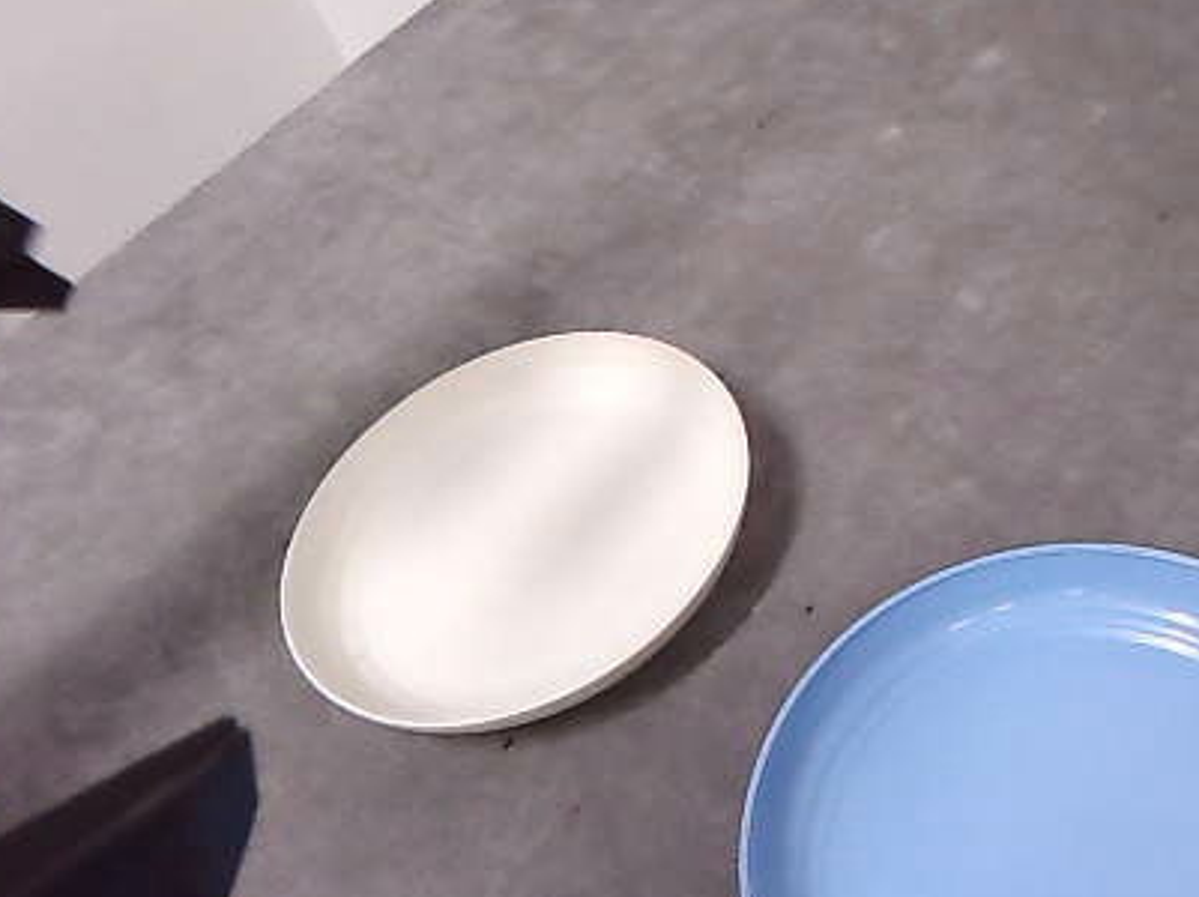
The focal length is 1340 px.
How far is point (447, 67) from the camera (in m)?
0.864
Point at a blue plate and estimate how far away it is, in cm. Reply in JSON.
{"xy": [1083, 844], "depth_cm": 40.7}
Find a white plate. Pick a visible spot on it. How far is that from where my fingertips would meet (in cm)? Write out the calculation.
Where the fingertips would meet: pixel (758, 758), depth: about 12.3 cm
White plate: pixel (518, 533), depth: about 56.3 cm
Forward = object depth - fingertip depth = 56.3 - 12.3 = 44.0 cm
Right of the fingertips: about -9.7 cm
Down from the fingertips: about 1.2 cm
Straight-line distance = sqrt(forward^2 + right^2 + down^2) = sqrt(44.0^2 + (-9.7)^2 + 1.2^2) = 45.1 cm
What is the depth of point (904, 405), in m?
0.555
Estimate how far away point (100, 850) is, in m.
0.098
